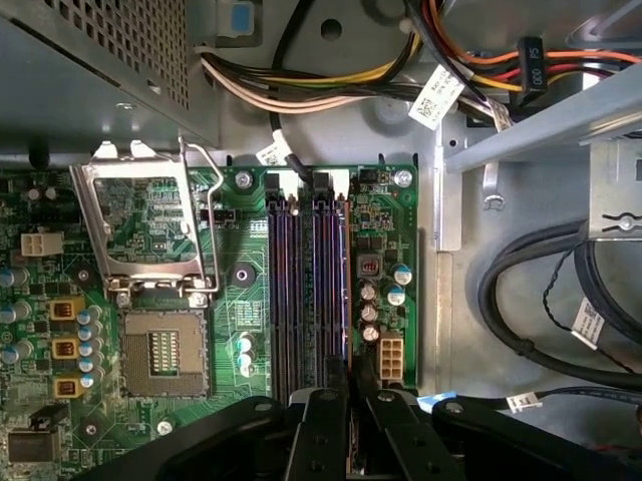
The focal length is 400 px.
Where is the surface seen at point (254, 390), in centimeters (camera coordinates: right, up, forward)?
(-3.2, -6.9, 18.7)

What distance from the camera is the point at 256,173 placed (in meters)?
0.180

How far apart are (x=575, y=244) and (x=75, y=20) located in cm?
19.3

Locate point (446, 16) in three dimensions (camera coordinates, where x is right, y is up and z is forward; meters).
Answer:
(0.043, 0.080, 0.136)

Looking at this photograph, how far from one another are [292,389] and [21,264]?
0.135m

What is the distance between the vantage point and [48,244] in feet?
0.575

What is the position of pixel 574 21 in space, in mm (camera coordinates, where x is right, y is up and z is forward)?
(92, 81, 142)

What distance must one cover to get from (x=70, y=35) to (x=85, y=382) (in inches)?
6.13

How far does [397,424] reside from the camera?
0.097 m

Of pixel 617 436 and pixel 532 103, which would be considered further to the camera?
pixel 617 436

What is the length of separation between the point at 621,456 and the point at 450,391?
8.1 cm

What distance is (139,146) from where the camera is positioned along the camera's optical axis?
0.494 feet

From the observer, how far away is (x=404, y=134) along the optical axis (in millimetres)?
188

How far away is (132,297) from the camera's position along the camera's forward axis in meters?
0.181

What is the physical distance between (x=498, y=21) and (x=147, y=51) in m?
0.118

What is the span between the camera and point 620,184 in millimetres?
135

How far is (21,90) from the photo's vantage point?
0.098 meters

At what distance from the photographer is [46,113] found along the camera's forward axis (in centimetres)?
12.0

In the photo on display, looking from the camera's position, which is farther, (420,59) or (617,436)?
(617,436)

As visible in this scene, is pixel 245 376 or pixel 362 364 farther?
pixel 245 376

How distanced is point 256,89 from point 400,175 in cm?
7.3
